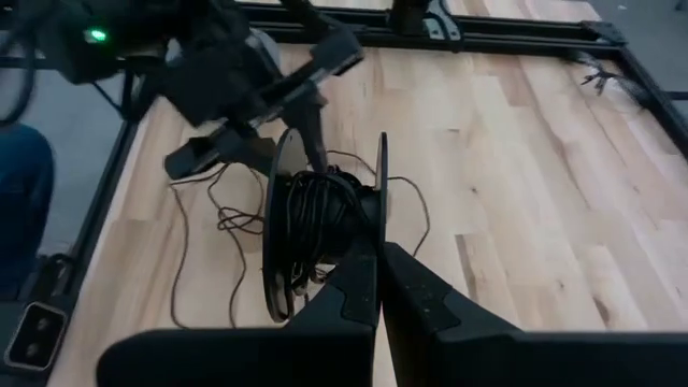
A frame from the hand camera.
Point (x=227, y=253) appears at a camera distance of 342mm.
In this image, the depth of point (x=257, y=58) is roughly 233mm.
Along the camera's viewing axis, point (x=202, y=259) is 337mm out.
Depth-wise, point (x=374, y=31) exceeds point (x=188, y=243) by 196mm.
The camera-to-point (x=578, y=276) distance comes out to 363mm.
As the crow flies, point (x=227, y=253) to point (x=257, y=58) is 194mm.
